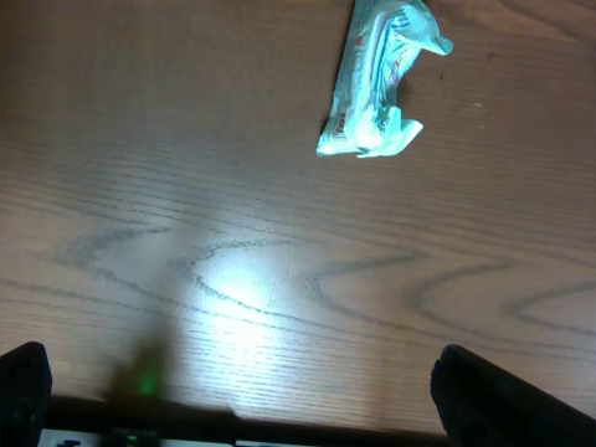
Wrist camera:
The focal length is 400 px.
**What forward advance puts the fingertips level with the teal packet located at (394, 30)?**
Ignoring sideways offset, the teal packet located at (394, 30) is ahead of the fingertips along the approach axis by 20.3 centimeters.

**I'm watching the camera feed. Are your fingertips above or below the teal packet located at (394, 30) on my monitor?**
In the photo, the fingertips are below the teal packet located at (394, 30).

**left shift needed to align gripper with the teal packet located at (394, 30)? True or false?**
false

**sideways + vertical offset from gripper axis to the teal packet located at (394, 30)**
The alignment correction needed for the teal packet located at (394, 30) in the tool frame is 9.5 centimeters right and 7.1 centimeters up.

